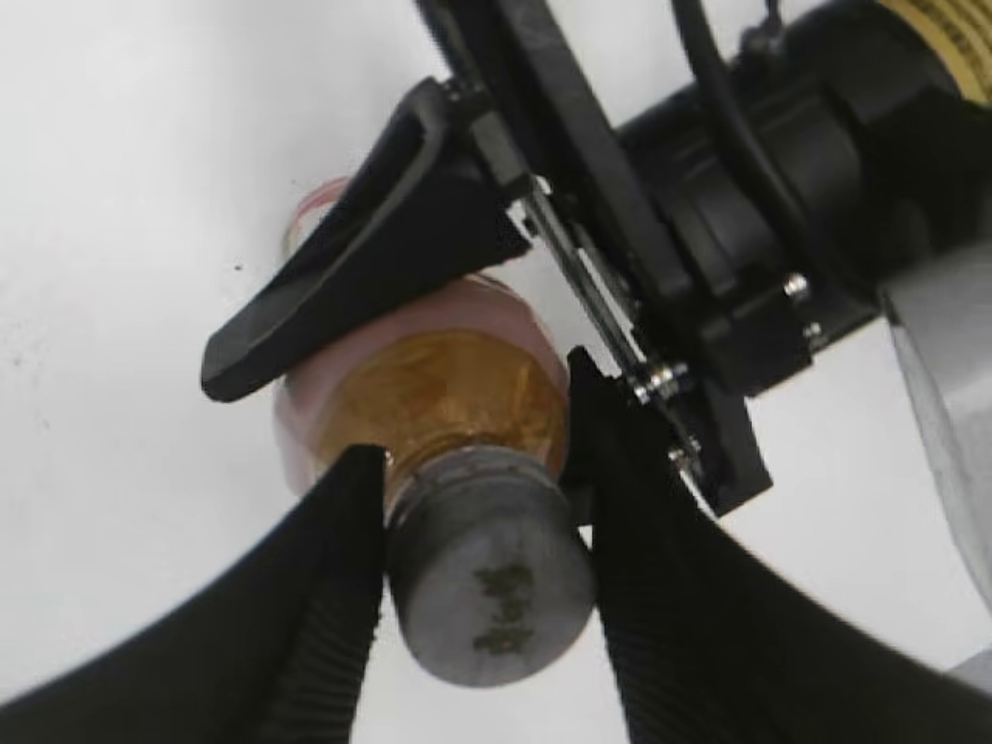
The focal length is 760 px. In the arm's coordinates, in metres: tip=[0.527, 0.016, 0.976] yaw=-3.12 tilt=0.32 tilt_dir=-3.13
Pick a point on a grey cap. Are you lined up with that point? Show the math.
Grey cap: at (492, 597)
Going straight down, the gripper lands at: (492, 503)
Error right in the image ≈ -0.007 m
Error up in the image ≈ 0.000 m
Image right, in the arm's axes = (cos(yaw), sin(yaw)) = (cos(-3.12), sin(-3.12)) = (-1.000, -0.022)
Image up, in the arm's axes = (-sin(yaw), cos(yaw)) = (0.022, -1.000)
Move = error right × image right + error up × image up = -0.007 × (-1.000, -0.022) + 0.000 × (0.022, -1.000) = (0.007, 0.000) m
Goal = tip + move = (0.527, 0.016) + (0.007, 0.000) = (0.534, 0.016) m
Distance to move = √(0.007² + 0.000²) = 0.007 m
Lined up (within 0.02 m)? 0.007 < 0.02, so yes
